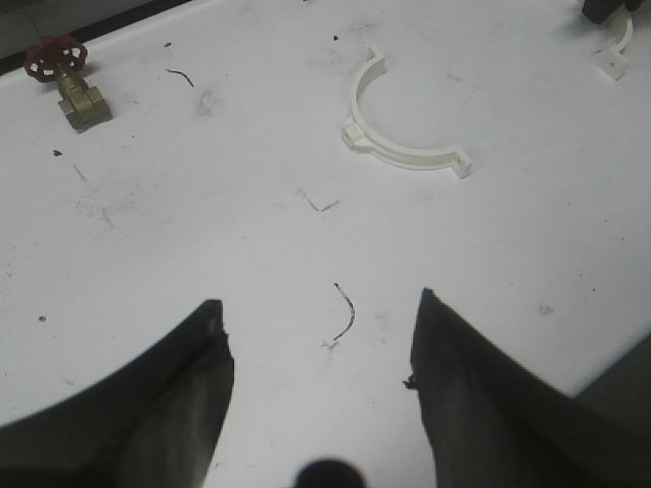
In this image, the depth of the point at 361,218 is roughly 39cm.
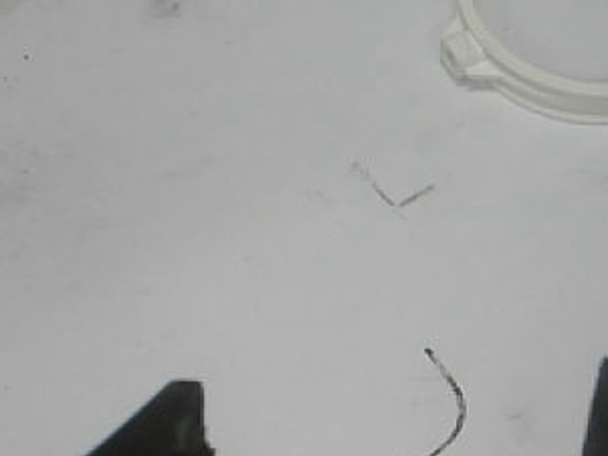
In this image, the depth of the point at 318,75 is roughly 42cm.
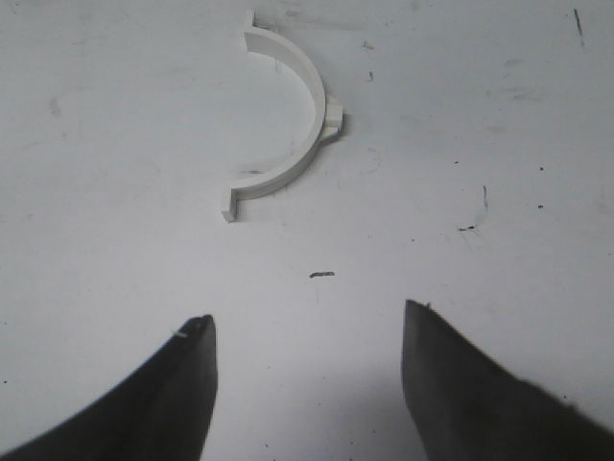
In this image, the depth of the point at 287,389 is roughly 28cm.
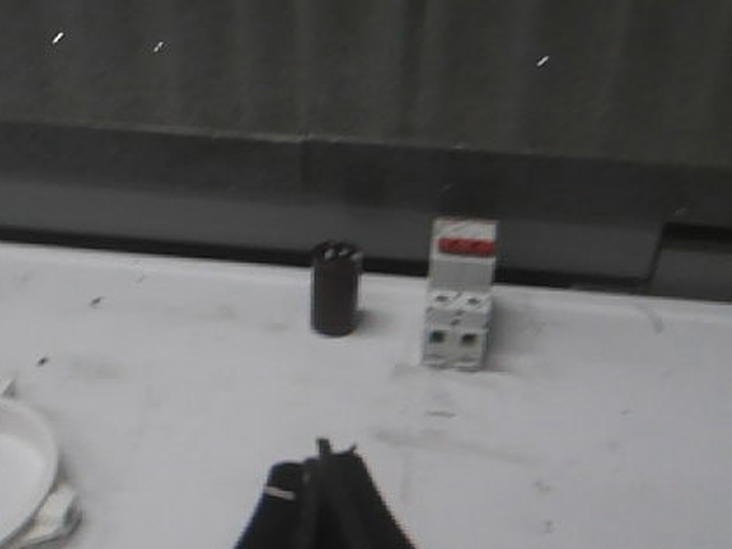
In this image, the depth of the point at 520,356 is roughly 52cm.
